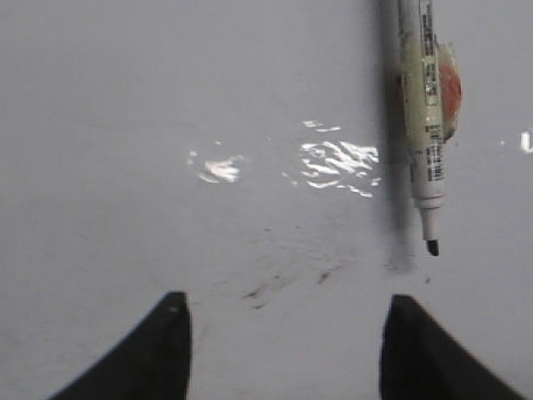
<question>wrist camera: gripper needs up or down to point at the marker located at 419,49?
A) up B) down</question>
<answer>A</answer>
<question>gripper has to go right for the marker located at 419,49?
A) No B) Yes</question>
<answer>B</answer>
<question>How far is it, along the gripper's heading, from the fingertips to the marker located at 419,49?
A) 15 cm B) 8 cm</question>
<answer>A</answer>
